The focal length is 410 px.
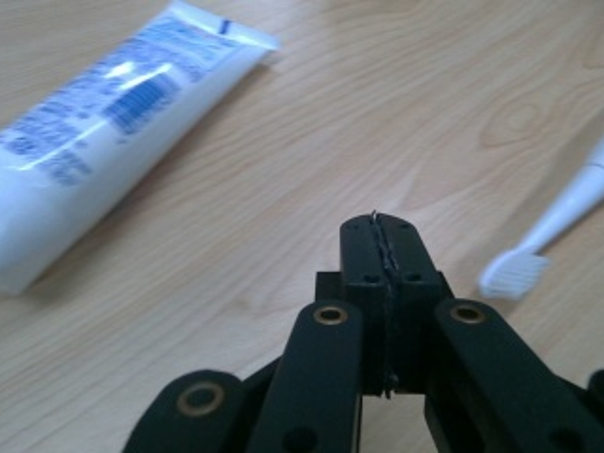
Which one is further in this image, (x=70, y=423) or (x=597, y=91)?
(x=597, y=91)

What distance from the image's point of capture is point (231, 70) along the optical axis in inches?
7.29

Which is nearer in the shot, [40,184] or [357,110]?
[40,184]

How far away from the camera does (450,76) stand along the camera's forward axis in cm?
21.1

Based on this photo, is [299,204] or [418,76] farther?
[418,76]

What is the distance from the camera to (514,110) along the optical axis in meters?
0.202

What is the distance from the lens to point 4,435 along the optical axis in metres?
0.127

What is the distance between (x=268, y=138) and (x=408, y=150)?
0.064 metres

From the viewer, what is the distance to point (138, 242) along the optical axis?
0.522 feet

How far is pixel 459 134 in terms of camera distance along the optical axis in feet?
0.630

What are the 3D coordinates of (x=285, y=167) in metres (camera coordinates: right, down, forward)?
(-0.007, -0.026, 0.178)

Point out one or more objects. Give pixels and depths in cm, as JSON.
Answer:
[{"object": "tube", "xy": [91, 133], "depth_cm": 14.1}]

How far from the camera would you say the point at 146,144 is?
0.509ft

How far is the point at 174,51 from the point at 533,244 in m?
0.167

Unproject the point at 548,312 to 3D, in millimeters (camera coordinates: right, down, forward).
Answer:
(95, 33, 151)

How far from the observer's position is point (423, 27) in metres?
0.229

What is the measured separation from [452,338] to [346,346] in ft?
0.056

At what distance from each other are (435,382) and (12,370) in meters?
0.133
